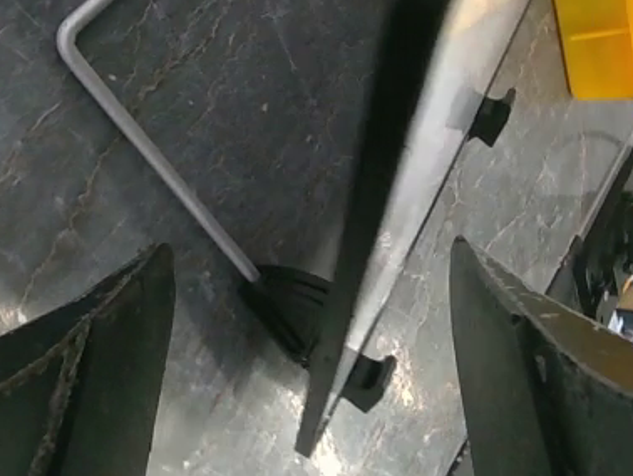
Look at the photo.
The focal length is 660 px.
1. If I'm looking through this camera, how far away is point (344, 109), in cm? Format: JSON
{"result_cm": 27.2}
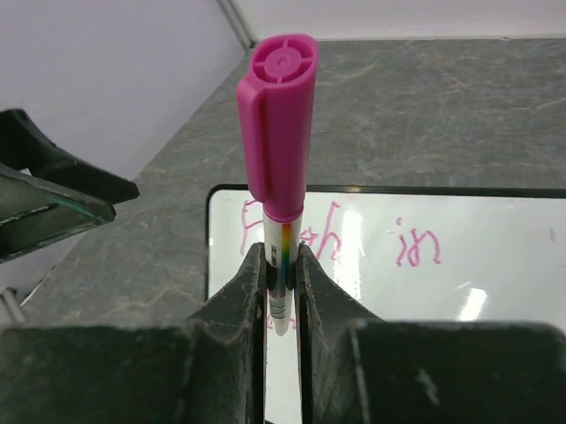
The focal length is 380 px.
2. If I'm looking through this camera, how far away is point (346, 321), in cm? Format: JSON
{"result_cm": 7.8}
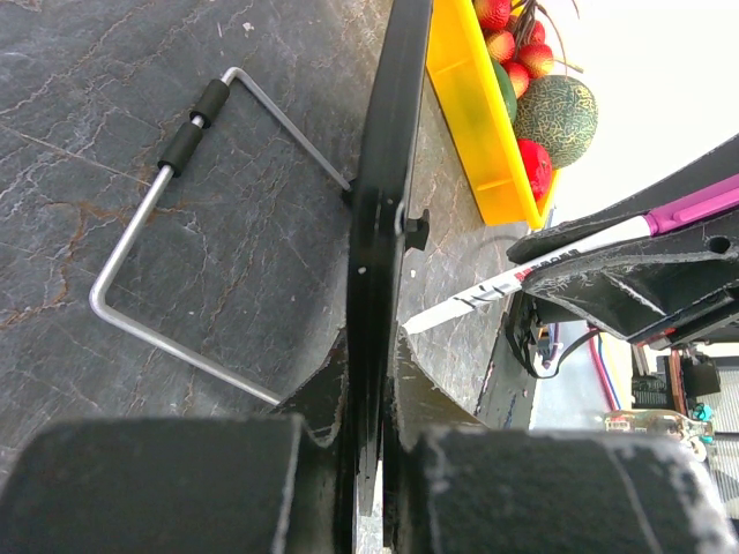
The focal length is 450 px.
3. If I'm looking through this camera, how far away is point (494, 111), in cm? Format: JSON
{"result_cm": 42.7}
